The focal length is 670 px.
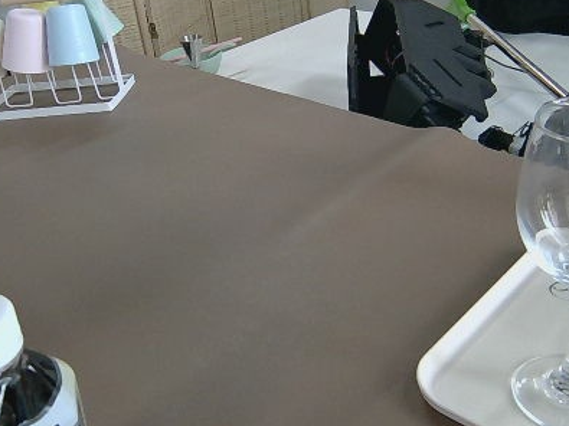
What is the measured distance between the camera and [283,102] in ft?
3.144

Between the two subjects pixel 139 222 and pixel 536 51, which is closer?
pixel 139 222

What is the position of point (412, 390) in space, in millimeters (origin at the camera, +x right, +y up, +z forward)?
(88, -123, 467)

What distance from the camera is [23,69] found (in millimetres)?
982

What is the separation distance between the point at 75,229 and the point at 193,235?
142 mm

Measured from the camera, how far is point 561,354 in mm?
474

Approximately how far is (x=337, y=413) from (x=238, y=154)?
0.437 metres

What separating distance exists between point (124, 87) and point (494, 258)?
0.706 m

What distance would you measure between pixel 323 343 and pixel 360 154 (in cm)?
32.3

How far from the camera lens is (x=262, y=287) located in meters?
0.589

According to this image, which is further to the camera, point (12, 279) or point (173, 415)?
point (12, 279)

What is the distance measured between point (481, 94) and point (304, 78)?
451mm

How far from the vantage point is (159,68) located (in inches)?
46.49

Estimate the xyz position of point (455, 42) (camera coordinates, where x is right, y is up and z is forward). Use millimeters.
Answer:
(256, 256, 1002)

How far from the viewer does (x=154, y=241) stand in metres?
0.678

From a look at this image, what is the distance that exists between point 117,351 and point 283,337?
0.135 meters

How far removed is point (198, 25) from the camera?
7.022 feet

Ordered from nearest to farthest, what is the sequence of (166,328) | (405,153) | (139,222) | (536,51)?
(166,328), (139,222), (405,153), (536,51)

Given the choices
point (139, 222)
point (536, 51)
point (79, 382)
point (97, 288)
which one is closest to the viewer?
point (79, 382)

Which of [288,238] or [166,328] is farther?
[288,238]

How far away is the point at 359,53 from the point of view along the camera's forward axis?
3.324 ft

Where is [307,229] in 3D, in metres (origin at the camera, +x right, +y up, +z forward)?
(0.023, -0.016, 0.662)

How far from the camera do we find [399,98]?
892mm
